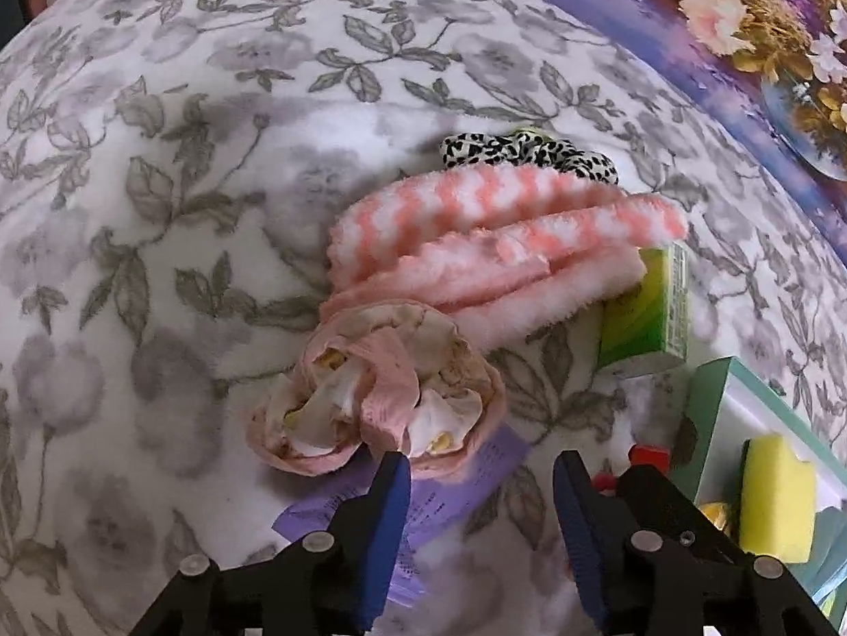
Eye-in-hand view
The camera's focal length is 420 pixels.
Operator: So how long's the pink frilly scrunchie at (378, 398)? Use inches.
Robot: Maybe 3.3 inches.
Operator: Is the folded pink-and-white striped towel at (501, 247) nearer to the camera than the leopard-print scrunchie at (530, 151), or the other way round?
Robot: The closer one is the folded pink-and-white striped towel.
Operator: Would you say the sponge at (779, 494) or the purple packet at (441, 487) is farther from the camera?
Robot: Probably the sponge.
